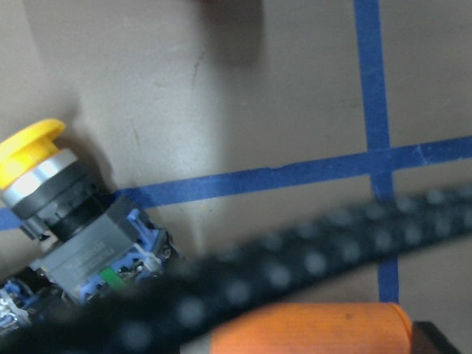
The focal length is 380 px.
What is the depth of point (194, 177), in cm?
16.2
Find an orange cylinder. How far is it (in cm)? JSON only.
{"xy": [281, 346], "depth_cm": 14.0}
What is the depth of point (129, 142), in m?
0.157
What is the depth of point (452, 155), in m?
0.166
